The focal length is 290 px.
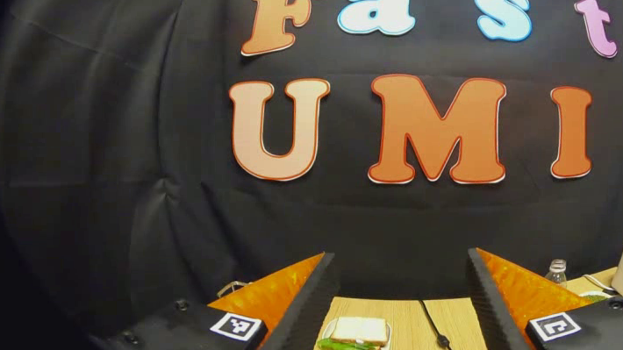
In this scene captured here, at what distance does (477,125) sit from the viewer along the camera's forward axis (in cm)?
51.9

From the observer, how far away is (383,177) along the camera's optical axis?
62.1 centimetres

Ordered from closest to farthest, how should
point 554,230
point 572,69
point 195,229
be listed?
1. point 572,69
2. point 554,230
3. point 195,229

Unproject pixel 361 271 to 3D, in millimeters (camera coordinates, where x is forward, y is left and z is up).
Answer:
(693, -114, -294)

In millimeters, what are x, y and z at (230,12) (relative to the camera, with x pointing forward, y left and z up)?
(768, 324, 583)

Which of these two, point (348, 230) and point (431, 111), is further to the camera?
point (348, 230)

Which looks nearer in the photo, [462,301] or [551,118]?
[551,118]

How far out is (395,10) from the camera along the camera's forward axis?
1.907 feet

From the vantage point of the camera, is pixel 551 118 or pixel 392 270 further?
pixel 392 270

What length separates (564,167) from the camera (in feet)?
1.524

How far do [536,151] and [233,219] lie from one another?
2.717ft

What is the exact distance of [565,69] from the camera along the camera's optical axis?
41.3 centimetres

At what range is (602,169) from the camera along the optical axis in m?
0.422

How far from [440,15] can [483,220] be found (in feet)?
1.996

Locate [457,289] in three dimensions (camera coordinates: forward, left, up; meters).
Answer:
(0.623, -0.356, -0.377)

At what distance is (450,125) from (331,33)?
0.409m

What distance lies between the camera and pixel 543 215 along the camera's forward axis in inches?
20.19

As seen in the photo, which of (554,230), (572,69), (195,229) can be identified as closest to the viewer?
(572,69)

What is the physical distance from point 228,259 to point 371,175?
551mm

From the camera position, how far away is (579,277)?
0.512 m

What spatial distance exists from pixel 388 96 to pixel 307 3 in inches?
16.87

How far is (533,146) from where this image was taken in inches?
19.03

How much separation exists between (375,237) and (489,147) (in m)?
0.365
